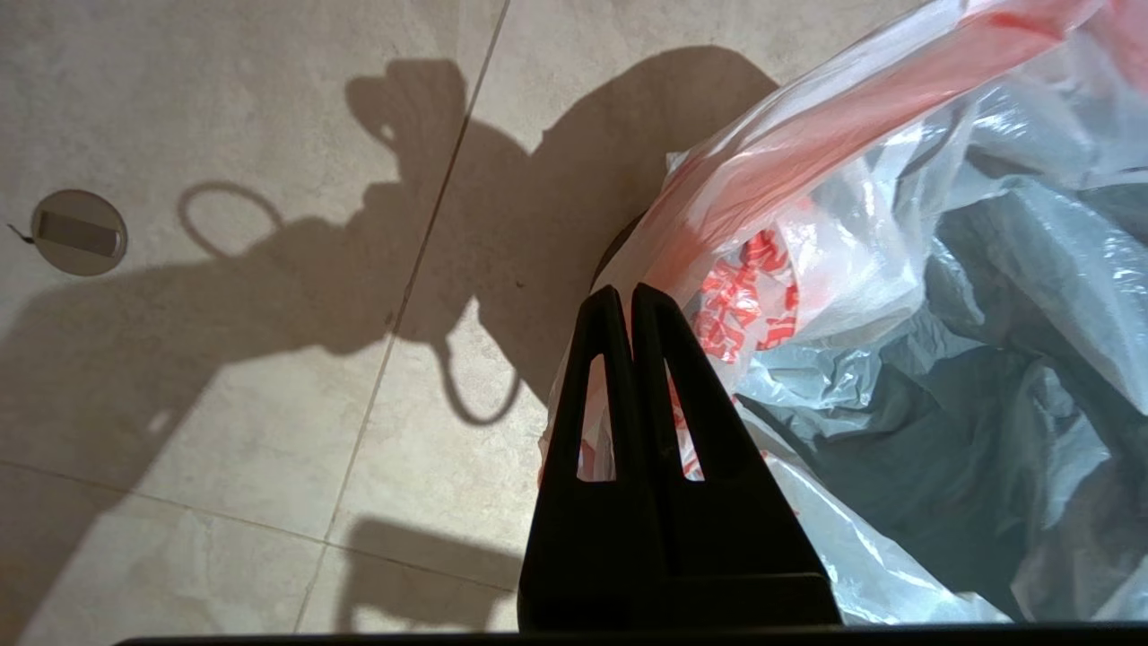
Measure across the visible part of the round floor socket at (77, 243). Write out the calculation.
Actual size ~ 5.8 cm
Endpoints: (74, 273), (84, 191)
Size in pixels = sqrt((84 - 74)**2 + (273 - 191)**2) = 83 px
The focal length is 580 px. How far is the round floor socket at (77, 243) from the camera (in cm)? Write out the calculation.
Distance = focal length * actual size / size in pixels = 580 * 5.8 / 83 = 40.5 cm
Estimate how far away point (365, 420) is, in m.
0.455
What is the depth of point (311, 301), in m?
0.432
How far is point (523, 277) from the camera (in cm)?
44.8
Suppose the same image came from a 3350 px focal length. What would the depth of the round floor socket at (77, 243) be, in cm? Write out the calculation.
Distance = focal length * actual size / size in pixels = 3350 * 5.8 / 83 = 234.1 cm
